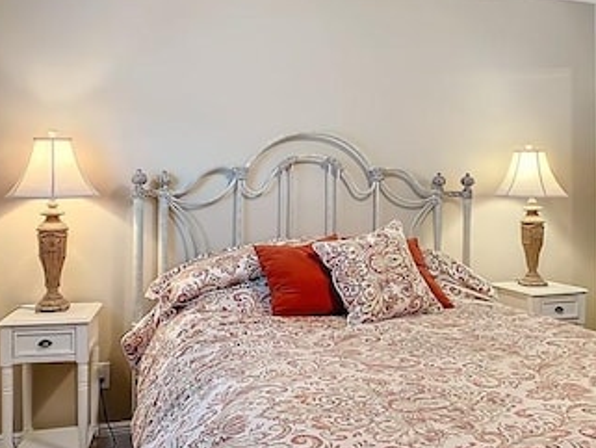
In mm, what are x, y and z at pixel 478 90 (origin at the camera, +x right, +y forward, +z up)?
(1076, 3520, 805)

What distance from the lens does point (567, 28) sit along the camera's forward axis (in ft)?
12.1

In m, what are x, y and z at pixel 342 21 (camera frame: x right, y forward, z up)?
(0.25, 3.25, 1.13)

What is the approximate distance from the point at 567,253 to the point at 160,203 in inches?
99.5

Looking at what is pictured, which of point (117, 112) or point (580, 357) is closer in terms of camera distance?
point (580, 357)

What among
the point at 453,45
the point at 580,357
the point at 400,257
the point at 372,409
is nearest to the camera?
the point at 372,409

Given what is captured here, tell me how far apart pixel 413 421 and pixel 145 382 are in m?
1.18

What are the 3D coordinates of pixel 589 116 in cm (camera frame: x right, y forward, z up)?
(185, 376, 69)

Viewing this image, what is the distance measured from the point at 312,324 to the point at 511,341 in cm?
72

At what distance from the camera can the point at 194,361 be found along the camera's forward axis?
1.90 m

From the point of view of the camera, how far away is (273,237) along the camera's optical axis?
10.4 feet

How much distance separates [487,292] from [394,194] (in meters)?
0.75

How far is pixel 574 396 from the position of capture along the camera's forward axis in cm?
149

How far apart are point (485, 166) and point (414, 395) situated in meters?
2.33

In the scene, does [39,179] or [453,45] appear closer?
[39,179]

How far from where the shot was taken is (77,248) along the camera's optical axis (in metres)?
2.92

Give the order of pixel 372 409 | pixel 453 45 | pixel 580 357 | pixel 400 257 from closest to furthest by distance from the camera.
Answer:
pixel 372 409, pixel 580 357, pixel 400 257, pixel 453 45

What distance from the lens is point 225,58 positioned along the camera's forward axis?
10.1 feet

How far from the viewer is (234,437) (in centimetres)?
127

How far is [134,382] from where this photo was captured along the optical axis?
2819 millimetres

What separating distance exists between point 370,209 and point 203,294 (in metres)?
1.14

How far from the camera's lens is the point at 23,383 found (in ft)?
9.28

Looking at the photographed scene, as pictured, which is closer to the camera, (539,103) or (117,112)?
(117,112)
